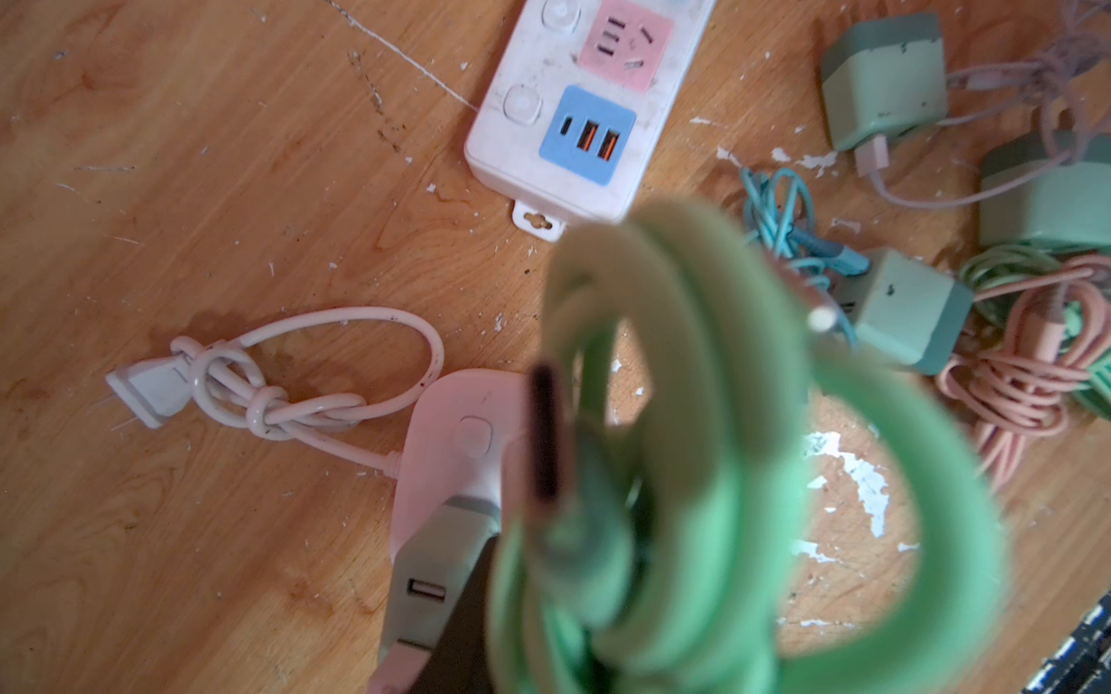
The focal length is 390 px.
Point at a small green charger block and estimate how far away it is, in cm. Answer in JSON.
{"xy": [885, 95], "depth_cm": 17.5}
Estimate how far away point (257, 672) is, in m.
0.202
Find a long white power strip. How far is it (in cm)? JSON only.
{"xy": [596, 61], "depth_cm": 17.4}
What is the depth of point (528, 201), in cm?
18.7
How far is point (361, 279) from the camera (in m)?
0.205
